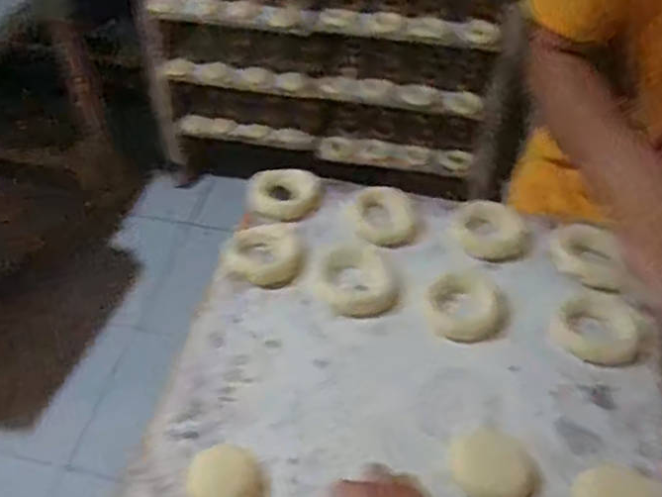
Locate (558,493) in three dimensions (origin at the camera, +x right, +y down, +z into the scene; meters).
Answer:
(0.171, 0.184, 0.526)

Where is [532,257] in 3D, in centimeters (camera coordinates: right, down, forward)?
(19.6, 0.9, 68.0)

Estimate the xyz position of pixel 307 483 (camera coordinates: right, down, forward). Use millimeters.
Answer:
(-18, 181, 532)

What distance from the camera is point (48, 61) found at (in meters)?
1.71

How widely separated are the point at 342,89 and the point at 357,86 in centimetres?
4.2

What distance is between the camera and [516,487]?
531 millimetres

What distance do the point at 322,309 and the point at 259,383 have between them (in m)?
0.10

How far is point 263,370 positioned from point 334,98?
1.39 m

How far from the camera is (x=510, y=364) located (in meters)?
0.61

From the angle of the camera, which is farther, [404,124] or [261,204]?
[404,124]

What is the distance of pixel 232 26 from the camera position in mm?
1839

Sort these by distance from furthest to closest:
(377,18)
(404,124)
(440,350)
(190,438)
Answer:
(404,124) → (377,18) → (440,350) → (190,438)

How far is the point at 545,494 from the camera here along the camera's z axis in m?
0.53

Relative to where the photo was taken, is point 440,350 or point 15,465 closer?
point 440,350

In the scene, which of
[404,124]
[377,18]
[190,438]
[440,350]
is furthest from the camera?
[404,124]

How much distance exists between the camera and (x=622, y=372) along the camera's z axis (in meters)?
0.60

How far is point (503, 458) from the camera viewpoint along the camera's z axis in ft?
1.80

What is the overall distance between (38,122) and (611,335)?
1.52 meters

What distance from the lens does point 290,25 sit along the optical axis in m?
1.79

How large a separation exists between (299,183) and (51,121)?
3.965 ft

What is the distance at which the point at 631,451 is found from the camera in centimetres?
56.0

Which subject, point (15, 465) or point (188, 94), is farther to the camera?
point (188, 94)

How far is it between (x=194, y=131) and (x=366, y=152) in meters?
0.50
